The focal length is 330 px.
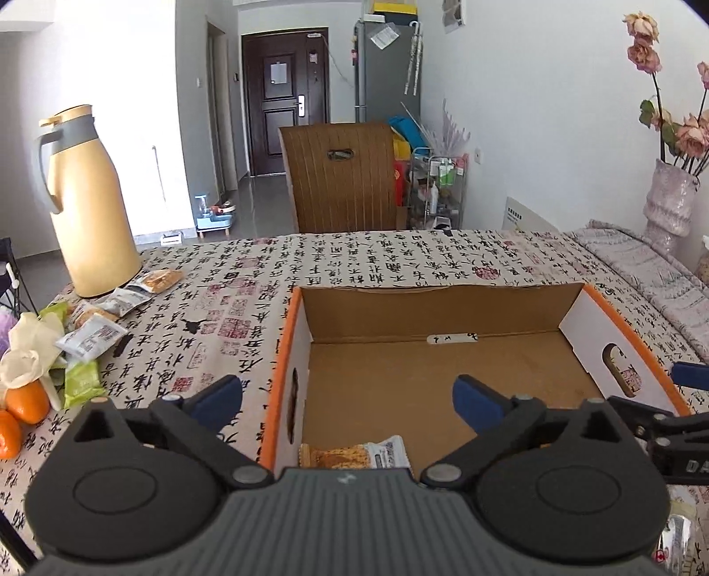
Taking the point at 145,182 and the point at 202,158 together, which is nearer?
the point at 145,182

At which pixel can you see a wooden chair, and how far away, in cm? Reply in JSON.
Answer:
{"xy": [341, 177], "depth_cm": 107.2}

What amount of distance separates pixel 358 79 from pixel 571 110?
215.7cm

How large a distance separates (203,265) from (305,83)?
4398 millimetres

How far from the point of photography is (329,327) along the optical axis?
0.341m

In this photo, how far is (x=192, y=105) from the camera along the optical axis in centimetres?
228.1

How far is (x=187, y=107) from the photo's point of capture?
219.9 centimetres

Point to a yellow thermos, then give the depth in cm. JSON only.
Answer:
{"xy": [89, 208], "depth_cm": 38.2}

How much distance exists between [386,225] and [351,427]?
3.334ft

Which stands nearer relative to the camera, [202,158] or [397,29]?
[397,29]

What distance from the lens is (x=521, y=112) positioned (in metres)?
1.194

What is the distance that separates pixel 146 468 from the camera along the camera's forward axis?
0.177ft

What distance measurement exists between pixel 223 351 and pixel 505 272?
0.425 m

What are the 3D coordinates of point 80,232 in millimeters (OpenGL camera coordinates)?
(-418, 100, -386)

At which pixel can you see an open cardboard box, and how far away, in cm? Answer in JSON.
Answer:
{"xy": [443, 310], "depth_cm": 33.4}

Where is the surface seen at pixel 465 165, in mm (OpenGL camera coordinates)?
(733, 828, -1877)

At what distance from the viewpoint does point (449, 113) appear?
2003 mm

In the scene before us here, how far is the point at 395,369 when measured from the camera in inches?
12.58

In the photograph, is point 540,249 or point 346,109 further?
point 346,109

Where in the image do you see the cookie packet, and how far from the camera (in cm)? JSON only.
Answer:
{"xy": [355, 455], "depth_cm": 21.3}

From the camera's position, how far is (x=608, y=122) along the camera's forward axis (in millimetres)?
700
